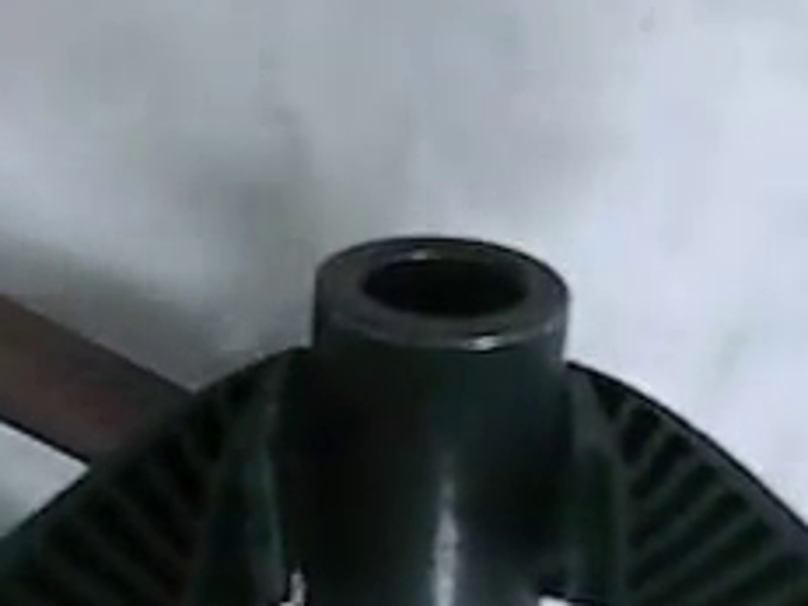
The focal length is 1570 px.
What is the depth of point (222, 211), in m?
0.138
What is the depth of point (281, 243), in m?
0.139
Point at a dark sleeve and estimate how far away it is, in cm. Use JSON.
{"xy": [435, 537], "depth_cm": 11.8}
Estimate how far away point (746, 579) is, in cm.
10.3
